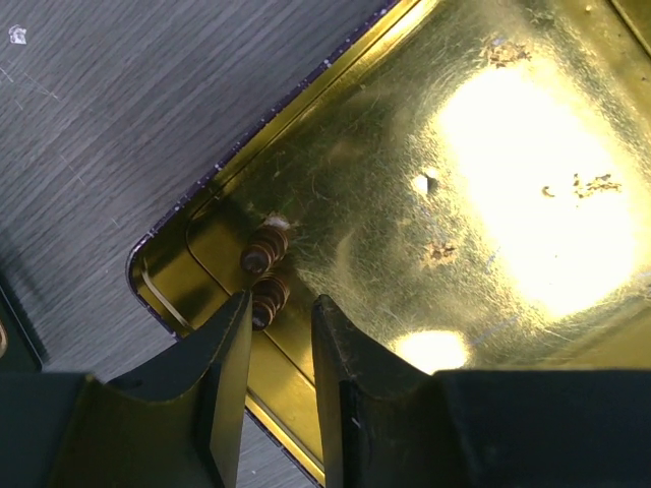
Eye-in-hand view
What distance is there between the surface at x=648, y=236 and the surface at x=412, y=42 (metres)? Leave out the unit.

0.111

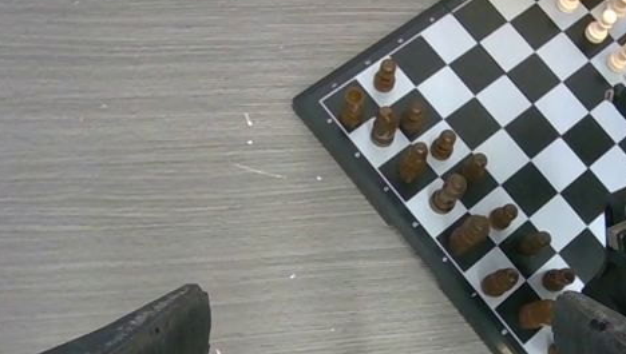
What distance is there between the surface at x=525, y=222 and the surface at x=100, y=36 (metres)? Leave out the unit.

0.334

